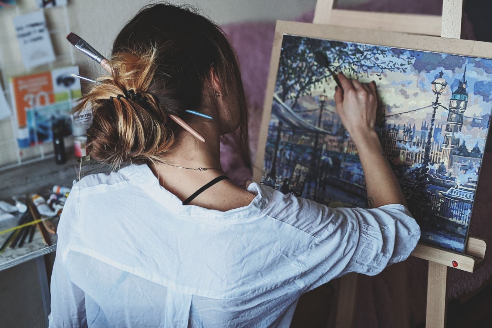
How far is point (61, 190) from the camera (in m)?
1.503
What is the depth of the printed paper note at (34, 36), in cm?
160.0
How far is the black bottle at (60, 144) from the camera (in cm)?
172.3
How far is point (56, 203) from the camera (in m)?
1.434
